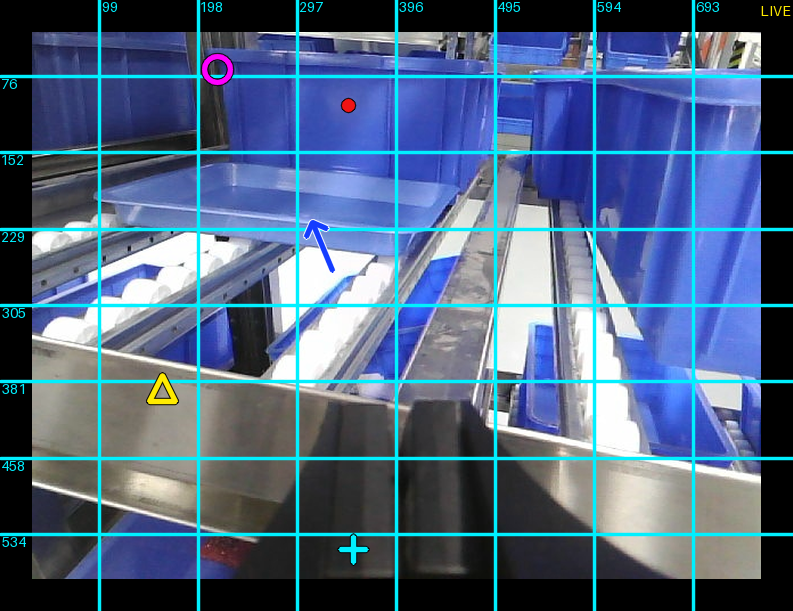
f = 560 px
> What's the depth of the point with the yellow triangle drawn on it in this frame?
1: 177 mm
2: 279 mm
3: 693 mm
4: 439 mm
2
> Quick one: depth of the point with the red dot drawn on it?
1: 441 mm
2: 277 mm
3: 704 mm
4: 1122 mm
3
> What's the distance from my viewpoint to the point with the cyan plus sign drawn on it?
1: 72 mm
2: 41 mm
1
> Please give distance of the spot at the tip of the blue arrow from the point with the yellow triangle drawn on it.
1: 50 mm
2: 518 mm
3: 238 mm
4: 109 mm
3
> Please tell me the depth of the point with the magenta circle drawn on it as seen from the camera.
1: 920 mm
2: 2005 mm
1
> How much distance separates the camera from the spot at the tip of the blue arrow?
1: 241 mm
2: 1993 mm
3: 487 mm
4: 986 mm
3
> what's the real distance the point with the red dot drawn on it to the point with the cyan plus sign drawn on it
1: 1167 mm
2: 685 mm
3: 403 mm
2
